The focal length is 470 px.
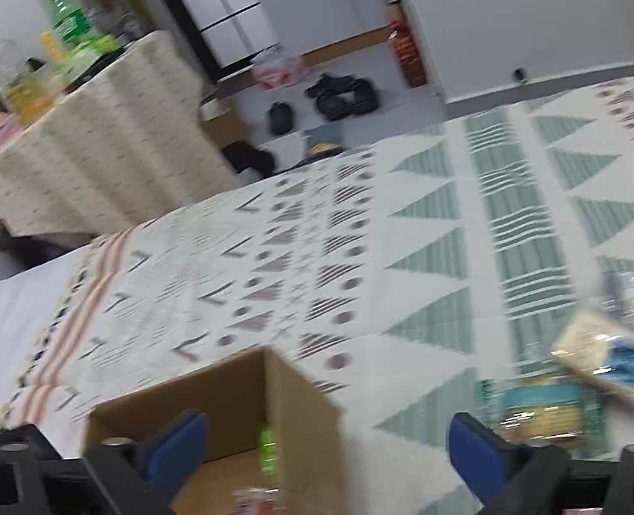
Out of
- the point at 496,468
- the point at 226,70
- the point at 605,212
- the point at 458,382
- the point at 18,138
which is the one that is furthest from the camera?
the point at 226,70

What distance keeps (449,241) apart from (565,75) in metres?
1.302

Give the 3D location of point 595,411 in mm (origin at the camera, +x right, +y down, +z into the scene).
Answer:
(162, 86, 228)

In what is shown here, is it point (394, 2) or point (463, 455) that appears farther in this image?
point (394, 2)

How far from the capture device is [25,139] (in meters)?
0.722

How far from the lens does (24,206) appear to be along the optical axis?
0.794 metres

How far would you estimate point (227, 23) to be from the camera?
9.545ft

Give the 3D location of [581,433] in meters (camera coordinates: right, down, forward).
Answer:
(0.148, 0.095, 0.220)

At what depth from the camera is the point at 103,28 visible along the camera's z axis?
8.364 ft

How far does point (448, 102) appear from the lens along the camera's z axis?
151.4cm

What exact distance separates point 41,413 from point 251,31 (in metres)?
2.978

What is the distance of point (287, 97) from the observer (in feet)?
7.414

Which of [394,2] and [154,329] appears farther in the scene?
[394,2]

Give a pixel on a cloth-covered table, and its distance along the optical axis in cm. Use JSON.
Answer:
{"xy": [91, 153], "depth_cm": 79.7}

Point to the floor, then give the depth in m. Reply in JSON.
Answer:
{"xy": [410, 100], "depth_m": 1.705}

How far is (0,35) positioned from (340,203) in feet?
5.364

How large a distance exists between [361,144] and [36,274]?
1.129 m

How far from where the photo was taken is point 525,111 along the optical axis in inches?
20.18

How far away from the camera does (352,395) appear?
0.328m
